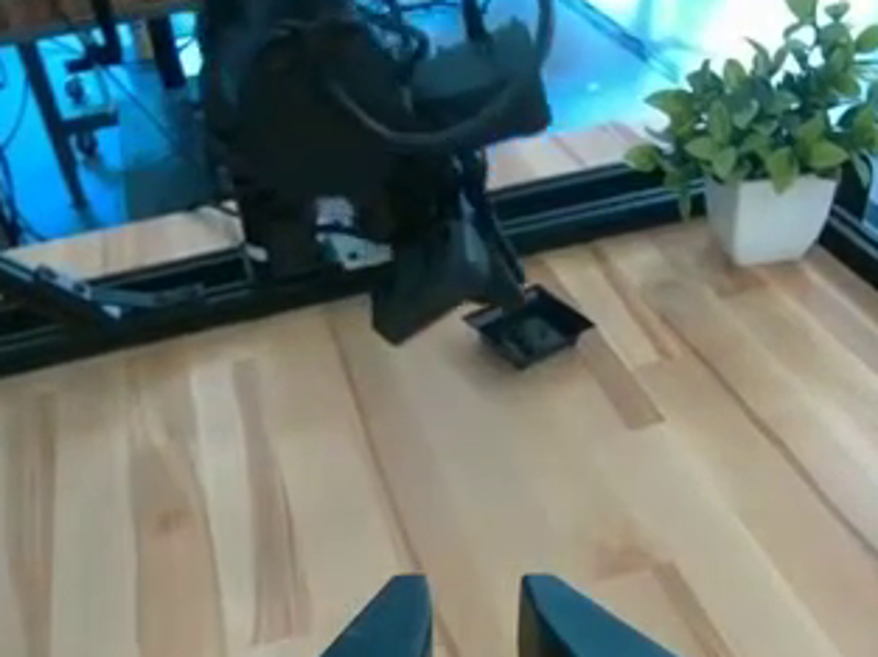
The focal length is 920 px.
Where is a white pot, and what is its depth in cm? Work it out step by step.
Location: (764, 220)
Opposite edges: (711, 225), (826, 218)
Size in the image = sqrt((826 - 711)**2 + (225 - 218)**2) = 115 px
Real size ~ 7.2 cm
Distance = focal length * real size / size in the image = 920 * 7.2 / 115 = 57.6 cm
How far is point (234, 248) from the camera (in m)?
0.676
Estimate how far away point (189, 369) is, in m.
0.611
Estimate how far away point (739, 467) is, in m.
0.492
